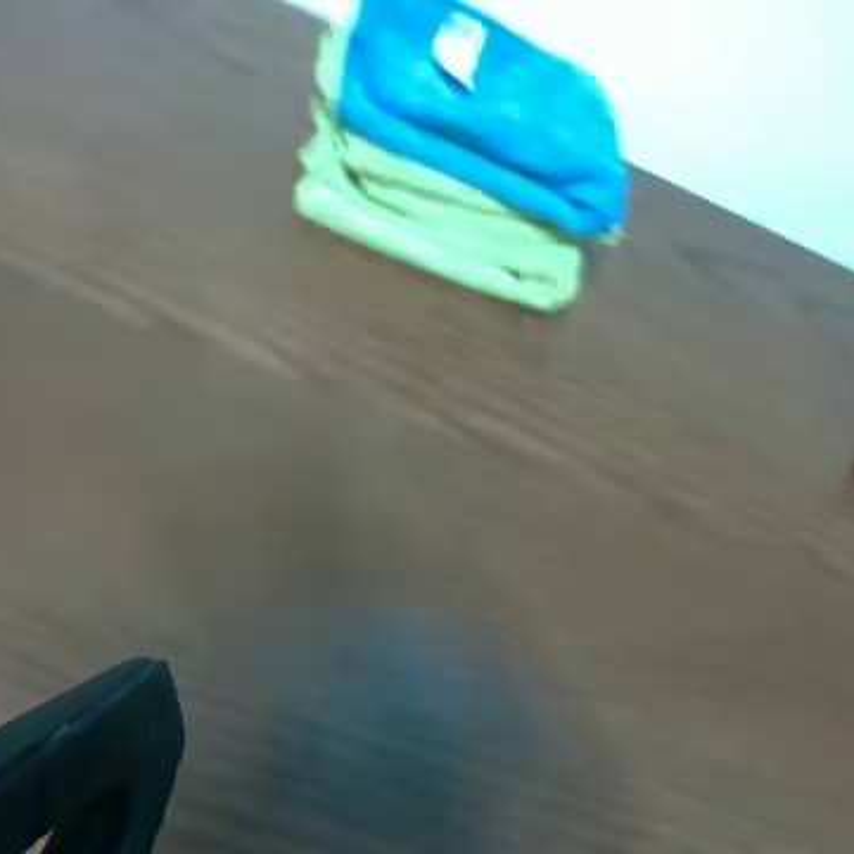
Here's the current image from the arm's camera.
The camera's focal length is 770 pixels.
is the tag at pixel (459, 46) on the gripper's right side
A) Yes B) No
=> B)
Current distance from fingertips to the cloth at pixel (511, 131)?
A) 13 inches B) 7 inches
=> A)
If the hand keeps moving straight where it points, how far until the fingertips are level with the tag at pixel (459, 46)?
A) 13 inches B) 6 inches C) 28 inches D) 3 inches
=> A)
In the camera's picture, would you move the gripper up or down to point at the tag at pixel (459, 46)?
A) down B) up
=> B)
